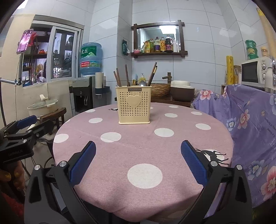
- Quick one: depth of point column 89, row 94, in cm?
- Close to 100.6 centimeters.
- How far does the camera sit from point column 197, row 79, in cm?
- 118.2 centimeters or so.
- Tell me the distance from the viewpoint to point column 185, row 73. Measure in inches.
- I'd say 48.1 inches.
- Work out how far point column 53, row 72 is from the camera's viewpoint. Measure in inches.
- Maybe 33.7 inches.
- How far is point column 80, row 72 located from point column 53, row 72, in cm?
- My estimate is 34.8 centimeters.
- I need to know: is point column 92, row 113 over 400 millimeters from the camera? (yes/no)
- yes
